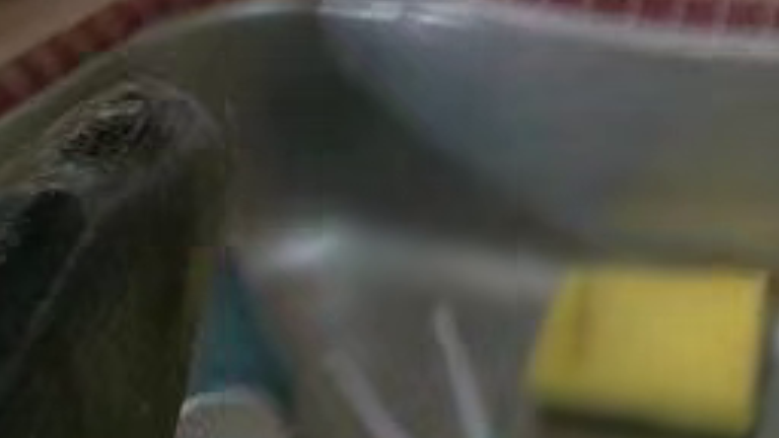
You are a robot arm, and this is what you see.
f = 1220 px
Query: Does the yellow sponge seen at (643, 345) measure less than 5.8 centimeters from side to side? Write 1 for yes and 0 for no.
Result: 0
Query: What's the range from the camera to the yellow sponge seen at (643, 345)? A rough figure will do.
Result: 0.51 meters
